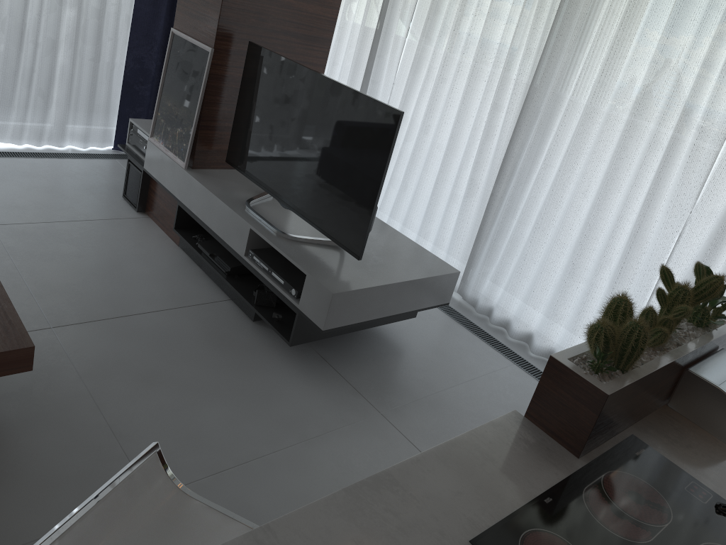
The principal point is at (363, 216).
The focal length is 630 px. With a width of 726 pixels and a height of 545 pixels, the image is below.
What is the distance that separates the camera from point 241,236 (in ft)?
10.4

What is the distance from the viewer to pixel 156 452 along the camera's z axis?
1.36 m

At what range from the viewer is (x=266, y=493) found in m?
2.23

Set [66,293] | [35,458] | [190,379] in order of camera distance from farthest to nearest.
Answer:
[66,293] → [190,379] → [35,458]

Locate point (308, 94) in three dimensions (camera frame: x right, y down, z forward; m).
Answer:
(-0.26, -0.60, 3.05)

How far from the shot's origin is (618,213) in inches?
130

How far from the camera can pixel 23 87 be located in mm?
4445

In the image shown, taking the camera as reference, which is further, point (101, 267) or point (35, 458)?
point (101, 267)

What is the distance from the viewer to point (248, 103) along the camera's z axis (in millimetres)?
3439

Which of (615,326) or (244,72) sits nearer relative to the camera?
(615,326)

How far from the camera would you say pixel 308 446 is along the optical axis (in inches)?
98.6

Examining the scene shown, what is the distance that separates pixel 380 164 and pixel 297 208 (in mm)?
632

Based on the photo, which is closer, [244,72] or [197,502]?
[197,502]

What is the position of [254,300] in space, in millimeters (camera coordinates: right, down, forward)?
(-554, 427, 3186)

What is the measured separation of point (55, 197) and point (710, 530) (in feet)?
12.6

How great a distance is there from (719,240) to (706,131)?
0.52m

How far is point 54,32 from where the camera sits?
14.4 feet

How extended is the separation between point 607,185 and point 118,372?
255 centimetres

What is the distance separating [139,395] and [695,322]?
210 centimetres

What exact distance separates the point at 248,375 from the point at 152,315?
1.99 ft

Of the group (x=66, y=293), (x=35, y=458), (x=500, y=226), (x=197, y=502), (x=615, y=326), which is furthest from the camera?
(x=500, y=226)

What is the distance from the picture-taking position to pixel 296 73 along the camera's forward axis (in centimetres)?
311

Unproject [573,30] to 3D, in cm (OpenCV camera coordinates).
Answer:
(117, -104, 349)
